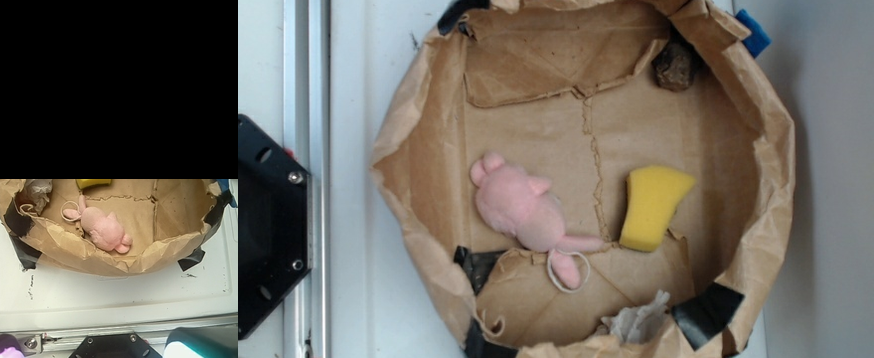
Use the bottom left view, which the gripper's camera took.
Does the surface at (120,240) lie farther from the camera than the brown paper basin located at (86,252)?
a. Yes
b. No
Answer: a. Yes
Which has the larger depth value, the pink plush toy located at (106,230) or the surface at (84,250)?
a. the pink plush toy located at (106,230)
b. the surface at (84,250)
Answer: a. the pink plush toy located at (106,230)
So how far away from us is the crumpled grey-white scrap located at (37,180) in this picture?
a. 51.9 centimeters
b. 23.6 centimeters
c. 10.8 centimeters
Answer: b. 23.6 centimeters
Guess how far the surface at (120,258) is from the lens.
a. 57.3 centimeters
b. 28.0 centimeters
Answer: b. 28.0 centimeters
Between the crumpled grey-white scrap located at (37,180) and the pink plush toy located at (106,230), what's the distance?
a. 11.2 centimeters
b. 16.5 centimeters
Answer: a. 11.2 centimeters
